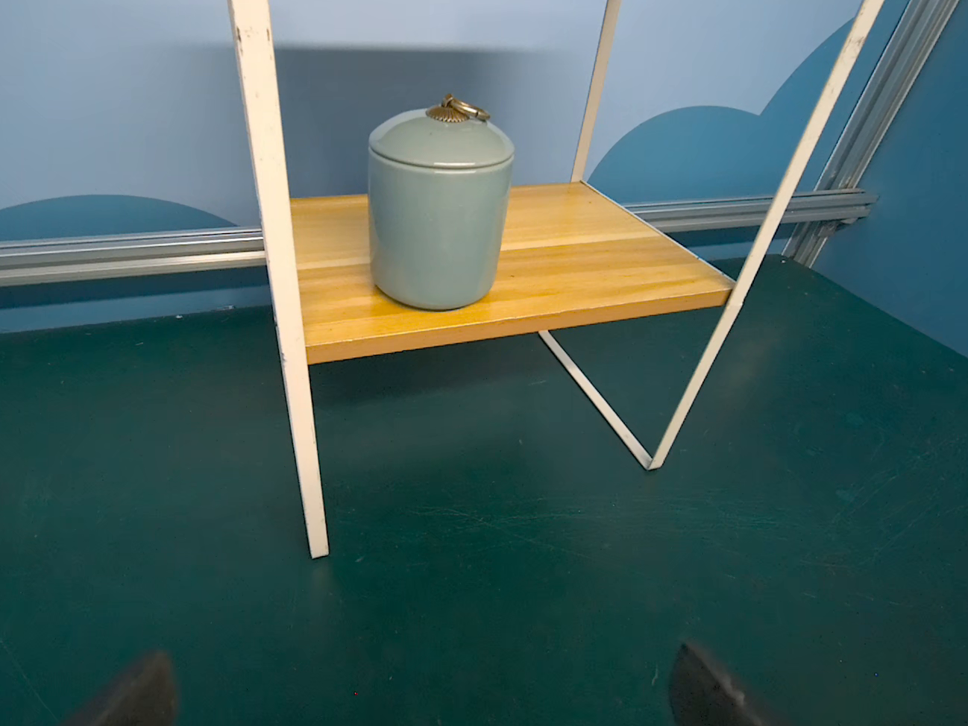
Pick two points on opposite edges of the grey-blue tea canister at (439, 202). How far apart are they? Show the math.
True size ~ 6.8 cm
Edges: (369, 202), (507, 202)
Size in the image = 507 - 369 = 138 px
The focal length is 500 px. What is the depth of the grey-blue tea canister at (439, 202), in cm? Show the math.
Distance from the camera = focal length * true size / size in the image = 500 * 6.8 / 138 = 24.6 cm
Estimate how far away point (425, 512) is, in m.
0.360
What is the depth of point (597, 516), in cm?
36.5
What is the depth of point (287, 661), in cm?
28.3
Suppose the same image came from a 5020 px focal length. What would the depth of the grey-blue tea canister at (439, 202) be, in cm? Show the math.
Distance from the camera = focal length * true size / size in the image = 5020 * 6.8 / 138 = 247.4 cm
